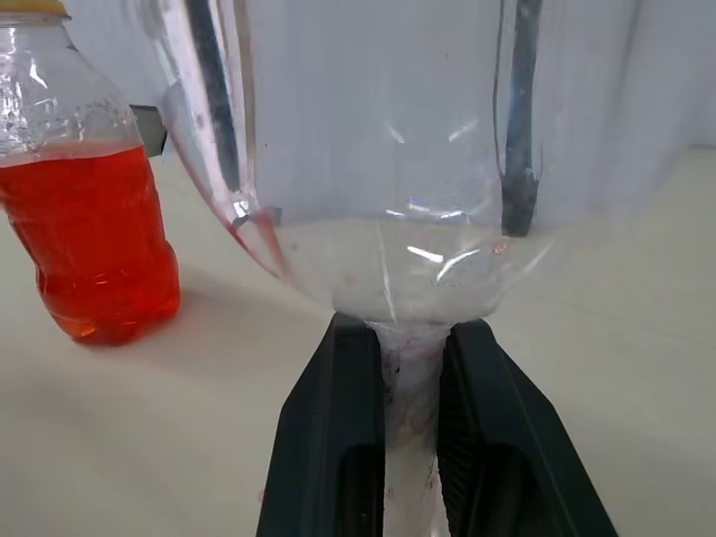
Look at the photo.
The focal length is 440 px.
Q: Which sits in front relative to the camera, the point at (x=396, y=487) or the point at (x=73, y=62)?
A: It looks like the point at (x=396, y=487) is nearer.
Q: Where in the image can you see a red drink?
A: (x=95, y=231)
